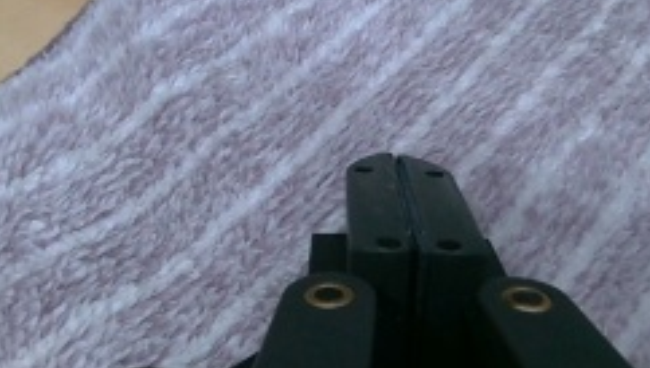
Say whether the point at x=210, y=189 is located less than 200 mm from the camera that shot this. Yes
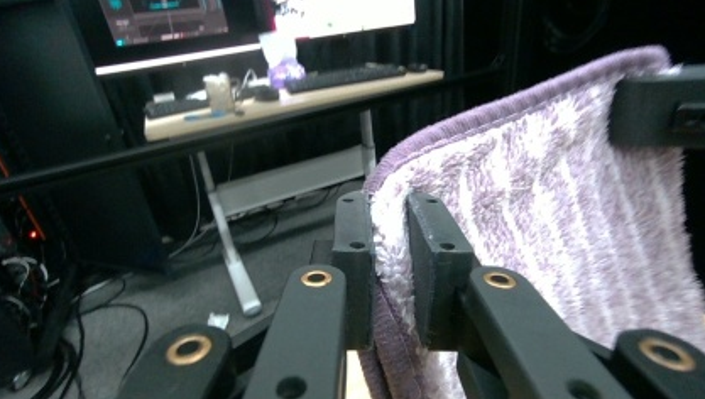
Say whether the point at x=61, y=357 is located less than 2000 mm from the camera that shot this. Yes
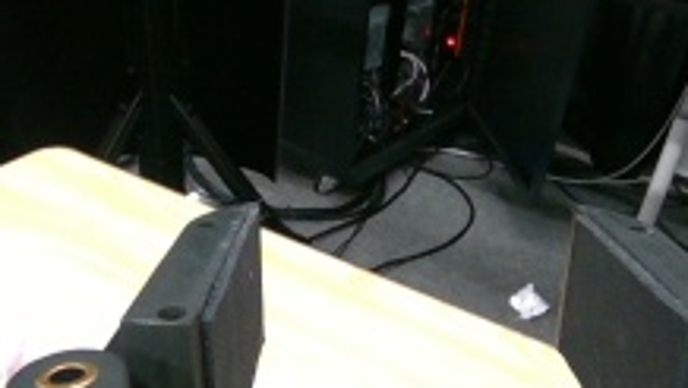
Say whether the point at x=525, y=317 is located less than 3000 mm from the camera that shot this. Yes
